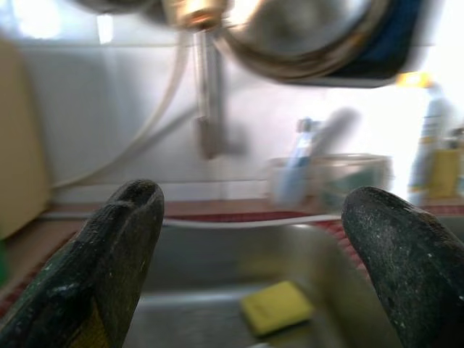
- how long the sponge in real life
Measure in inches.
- Tip to tip, the sponge measures about 4.0 in.
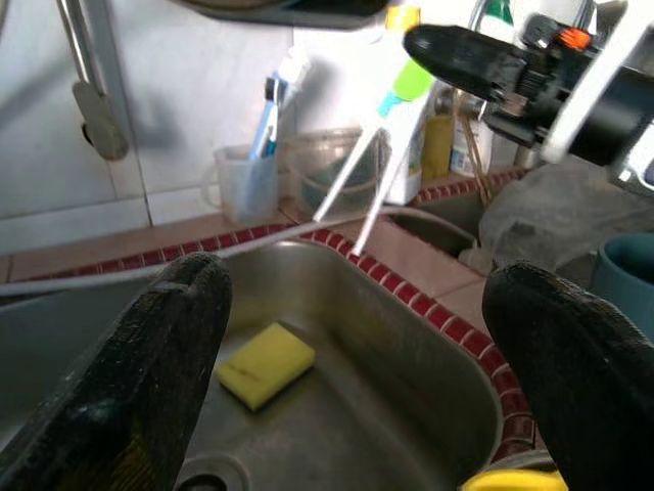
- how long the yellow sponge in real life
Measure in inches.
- Tip to tip, the yellow sponge measures about 3.7 in.
